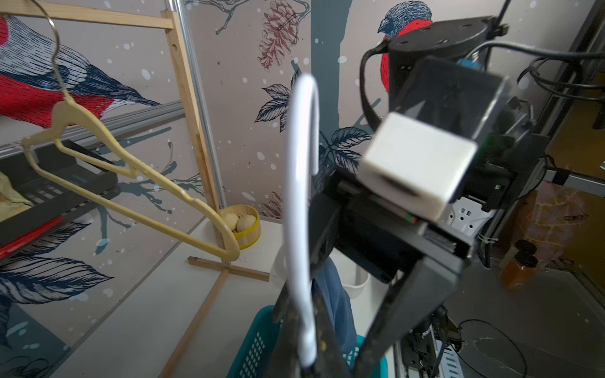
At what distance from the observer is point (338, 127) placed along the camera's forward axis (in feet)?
2.24

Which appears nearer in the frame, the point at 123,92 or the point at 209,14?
the point at 123,92

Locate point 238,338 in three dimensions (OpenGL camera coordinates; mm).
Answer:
(-148, -342, -504)

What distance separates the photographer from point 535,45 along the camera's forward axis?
1.561ft

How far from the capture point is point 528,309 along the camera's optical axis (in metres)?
0.56

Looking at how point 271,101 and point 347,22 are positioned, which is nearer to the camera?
point 347,22

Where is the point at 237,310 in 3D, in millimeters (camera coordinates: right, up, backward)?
(-167, -310, -561)

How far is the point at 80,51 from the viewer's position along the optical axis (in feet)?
1.53

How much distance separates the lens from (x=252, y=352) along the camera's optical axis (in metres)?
0.41

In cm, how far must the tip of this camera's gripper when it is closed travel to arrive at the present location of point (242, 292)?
58.3

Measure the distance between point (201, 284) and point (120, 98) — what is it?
20.55 inches

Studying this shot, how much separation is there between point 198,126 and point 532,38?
2.456 feet

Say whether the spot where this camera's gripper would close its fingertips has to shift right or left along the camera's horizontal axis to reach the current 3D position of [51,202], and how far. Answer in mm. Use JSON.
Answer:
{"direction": "left", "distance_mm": 386}

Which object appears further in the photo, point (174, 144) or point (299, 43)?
point (174, 144)

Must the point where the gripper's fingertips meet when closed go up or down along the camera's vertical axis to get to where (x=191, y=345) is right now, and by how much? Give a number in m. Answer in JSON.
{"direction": "down", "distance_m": 0.298}

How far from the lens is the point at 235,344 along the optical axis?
494mm

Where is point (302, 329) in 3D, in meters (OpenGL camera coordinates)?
(0.001, -0.045, -0.071)

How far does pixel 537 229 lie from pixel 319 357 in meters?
0.86

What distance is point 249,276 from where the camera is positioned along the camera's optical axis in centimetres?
64.2

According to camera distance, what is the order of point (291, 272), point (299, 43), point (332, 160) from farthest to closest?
point (332, 160)
point (299, 43)
point (291, 272)

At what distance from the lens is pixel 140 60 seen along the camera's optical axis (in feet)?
1.92

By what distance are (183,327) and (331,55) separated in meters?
0.77

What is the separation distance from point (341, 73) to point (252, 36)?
28.2 centimetres

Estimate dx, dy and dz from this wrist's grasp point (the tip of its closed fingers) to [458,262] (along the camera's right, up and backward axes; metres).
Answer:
(0.086, 0.011, -0.021)

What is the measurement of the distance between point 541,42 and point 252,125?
0.77 meters

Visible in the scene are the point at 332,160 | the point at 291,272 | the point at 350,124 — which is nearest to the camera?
the point at 291,272

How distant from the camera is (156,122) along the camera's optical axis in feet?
2.19
